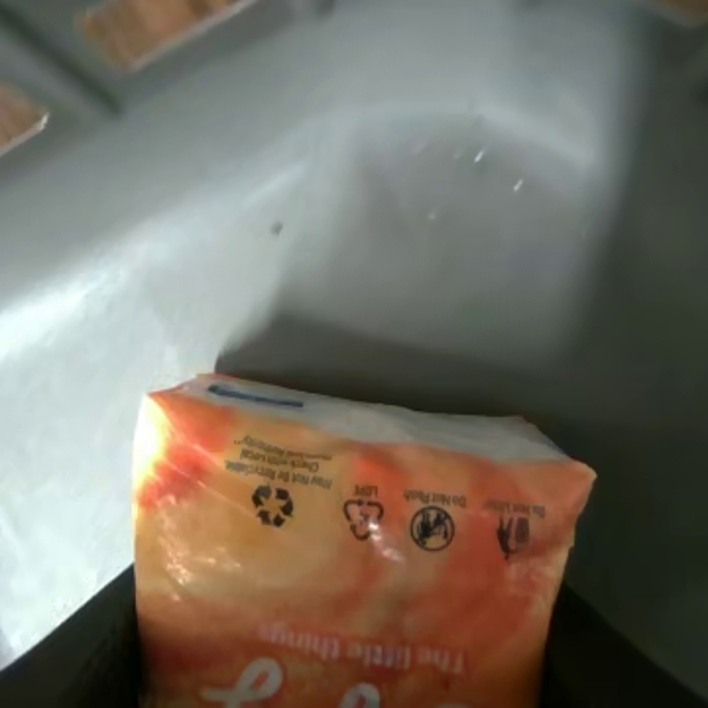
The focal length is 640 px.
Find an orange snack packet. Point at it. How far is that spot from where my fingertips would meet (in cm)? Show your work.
Where the fingertips would meet: at (334, 581), depth ≈ 9.5 cm
Orange snack packet: at (354, 524), depth ≈ 6.2 cm
Forward = object depth − fingertip depth = 6.2 − 9.5 = -3.3 cm
Right of the fingertips ≈ 0.2 cm
Down from the fingertips ≈ -1.7 cm
Distance = √(forward² + right² + down²) = √((-3.3)² + 0.2² + (-1.7)²) = 3.7 cm
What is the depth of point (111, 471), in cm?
9.7
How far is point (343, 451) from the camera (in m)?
0.063
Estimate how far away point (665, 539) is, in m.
0.093
